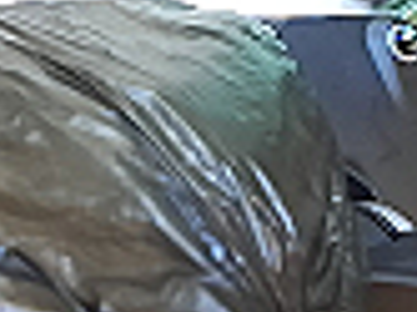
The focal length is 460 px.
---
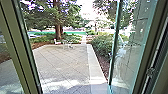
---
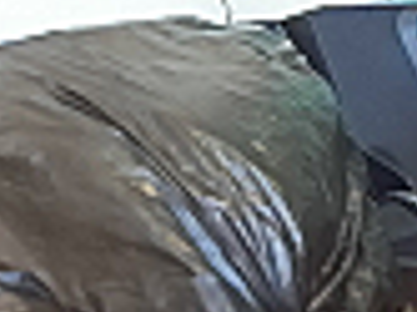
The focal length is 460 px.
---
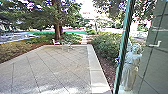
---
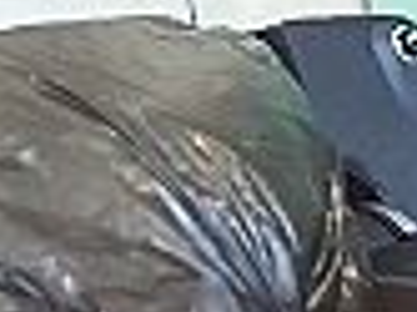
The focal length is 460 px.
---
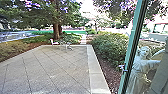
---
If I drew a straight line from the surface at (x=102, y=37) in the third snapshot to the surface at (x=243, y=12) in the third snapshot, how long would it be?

~28.3 inches.

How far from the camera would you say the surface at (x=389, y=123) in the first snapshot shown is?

~23.5 inches.

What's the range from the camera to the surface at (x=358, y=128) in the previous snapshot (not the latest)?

~22.4 inches.

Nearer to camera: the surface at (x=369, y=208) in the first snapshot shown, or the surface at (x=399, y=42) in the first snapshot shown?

The surface at (x=369, y=208) in the first snapshot shown.

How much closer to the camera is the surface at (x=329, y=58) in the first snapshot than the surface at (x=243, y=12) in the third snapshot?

12.1 inches.

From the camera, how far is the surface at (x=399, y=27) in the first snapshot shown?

~24.8 inches.

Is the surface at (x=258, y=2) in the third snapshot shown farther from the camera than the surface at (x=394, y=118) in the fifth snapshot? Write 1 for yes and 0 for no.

1

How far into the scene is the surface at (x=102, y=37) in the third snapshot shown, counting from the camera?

~9.0 inches.

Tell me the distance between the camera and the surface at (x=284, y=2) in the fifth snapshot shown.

~37.1 inches.

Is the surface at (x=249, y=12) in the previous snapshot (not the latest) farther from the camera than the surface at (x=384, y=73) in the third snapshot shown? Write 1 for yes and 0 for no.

1

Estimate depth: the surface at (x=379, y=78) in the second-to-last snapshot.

~23.7 inches.

